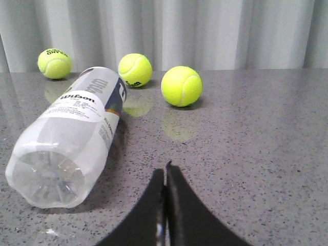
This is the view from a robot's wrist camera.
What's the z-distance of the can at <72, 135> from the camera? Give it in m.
0.209m
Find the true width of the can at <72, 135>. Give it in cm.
6.9cm
